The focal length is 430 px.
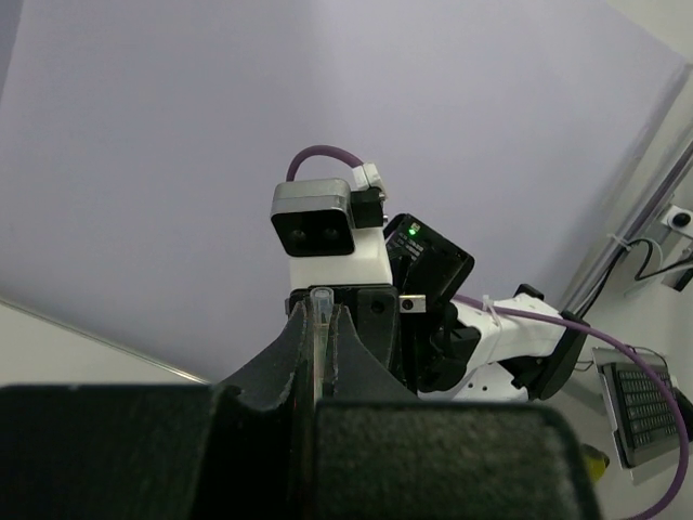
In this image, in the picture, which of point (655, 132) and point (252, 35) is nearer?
point (252, 35)

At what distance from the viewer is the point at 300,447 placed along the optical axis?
58 millimetres

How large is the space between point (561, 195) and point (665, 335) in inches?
16.15

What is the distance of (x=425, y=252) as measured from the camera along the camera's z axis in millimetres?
301

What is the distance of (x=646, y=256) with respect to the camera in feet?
2.076

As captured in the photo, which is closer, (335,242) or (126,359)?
(335,242)

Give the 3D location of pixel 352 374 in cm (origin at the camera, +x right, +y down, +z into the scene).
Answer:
(0.2, 2.2, 8.5)

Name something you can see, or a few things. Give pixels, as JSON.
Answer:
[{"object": "transparent pen cap", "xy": [319, 316]}]

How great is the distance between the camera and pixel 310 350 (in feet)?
0.326

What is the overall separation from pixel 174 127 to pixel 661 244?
0.832m

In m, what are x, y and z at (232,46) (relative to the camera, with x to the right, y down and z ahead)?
(-0.176, -0.338, 0.657)

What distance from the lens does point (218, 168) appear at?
71.0 centimetres

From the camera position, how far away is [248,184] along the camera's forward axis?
2.360 feet

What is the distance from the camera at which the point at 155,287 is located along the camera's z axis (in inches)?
30.18

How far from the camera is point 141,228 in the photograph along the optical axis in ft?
2.411

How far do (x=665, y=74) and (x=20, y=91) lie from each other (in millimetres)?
1048

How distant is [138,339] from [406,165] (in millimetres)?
589
